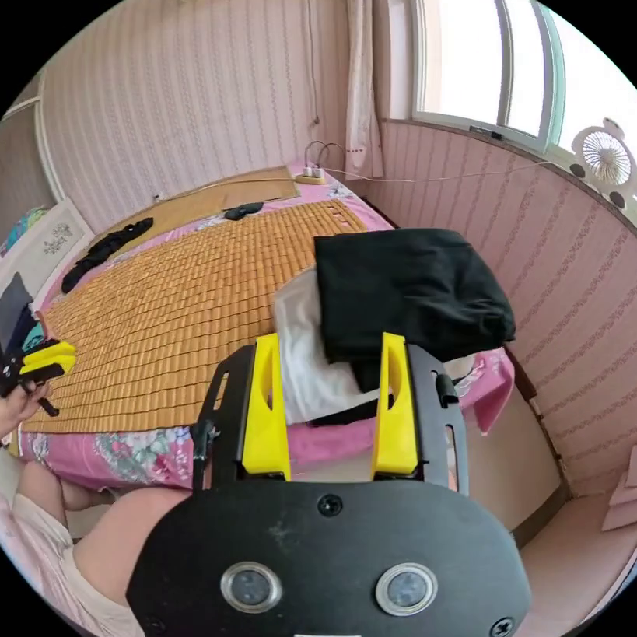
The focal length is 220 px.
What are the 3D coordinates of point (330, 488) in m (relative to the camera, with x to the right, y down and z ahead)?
(0.003, 0.042, 0.045)

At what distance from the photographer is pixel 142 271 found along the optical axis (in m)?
0.589

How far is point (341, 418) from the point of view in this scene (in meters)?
0.245

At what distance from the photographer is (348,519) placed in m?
0.037

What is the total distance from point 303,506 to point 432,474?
0.040m

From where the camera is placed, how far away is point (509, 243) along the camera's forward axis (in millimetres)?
599

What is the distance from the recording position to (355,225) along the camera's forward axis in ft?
1.922

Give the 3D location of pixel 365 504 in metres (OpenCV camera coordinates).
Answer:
(0.011, 0.044, 0.040)

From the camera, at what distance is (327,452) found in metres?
0.252

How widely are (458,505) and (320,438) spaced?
0.252m

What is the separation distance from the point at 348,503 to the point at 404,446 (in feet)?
0.090

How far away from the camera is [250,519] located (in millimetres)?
37

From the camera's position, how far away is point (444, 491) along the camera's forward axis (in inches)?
1.56

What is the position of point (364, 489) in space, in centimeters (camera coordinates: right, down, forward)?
(1.1, 4.2, 4.3)

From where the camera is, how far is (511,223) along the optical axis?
562mm
